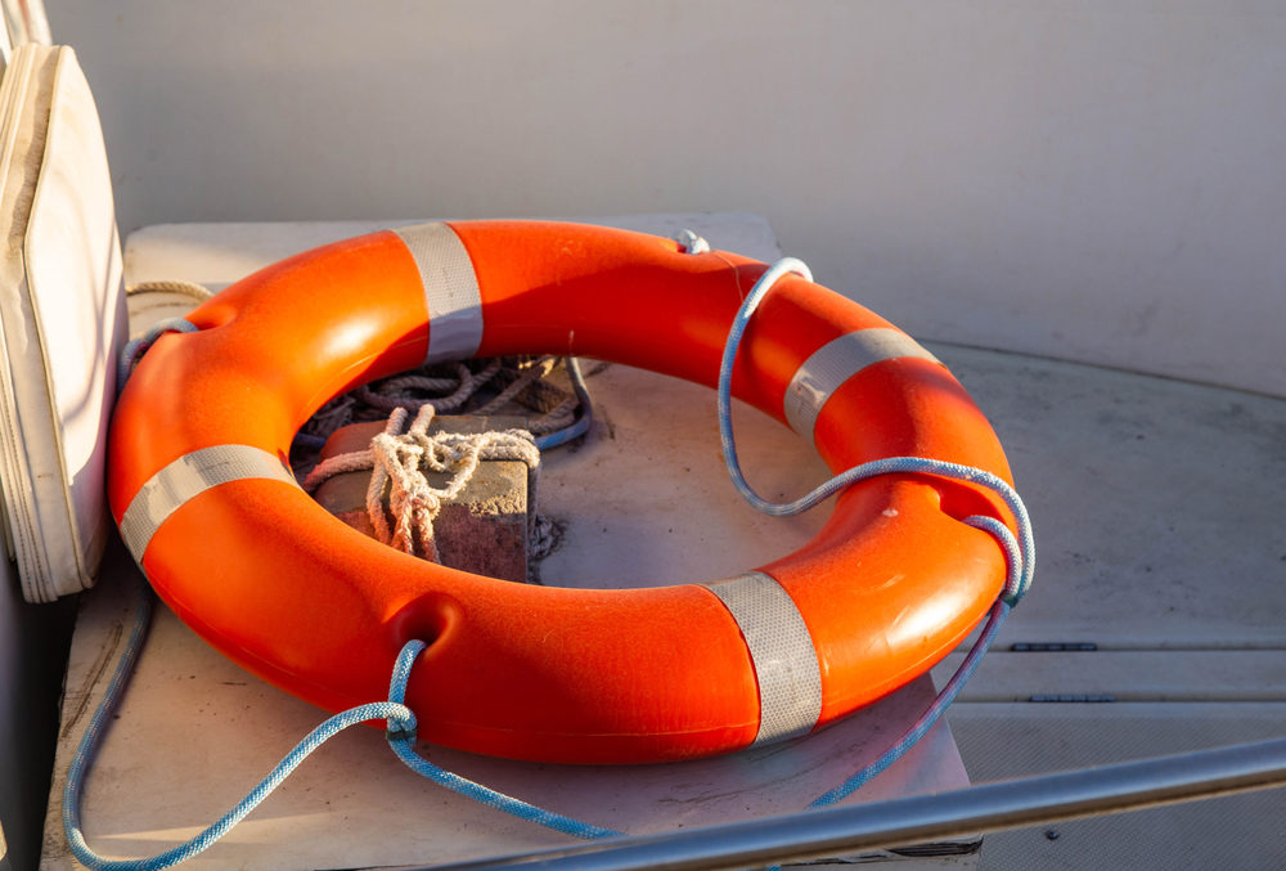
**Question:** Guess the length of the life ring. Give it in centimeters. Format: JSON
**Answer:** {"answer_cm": 68}

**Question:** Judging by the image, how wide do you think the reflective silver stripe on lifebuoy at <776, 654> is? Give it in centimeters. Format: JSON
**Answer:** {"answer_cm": 5}

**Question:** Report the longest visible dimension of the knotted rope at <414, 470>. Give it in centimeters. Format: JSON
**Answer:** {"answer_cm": 19}

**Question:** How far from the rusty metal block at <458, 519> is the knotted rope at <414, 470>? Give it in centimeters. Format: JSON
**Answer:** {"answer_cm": 5}

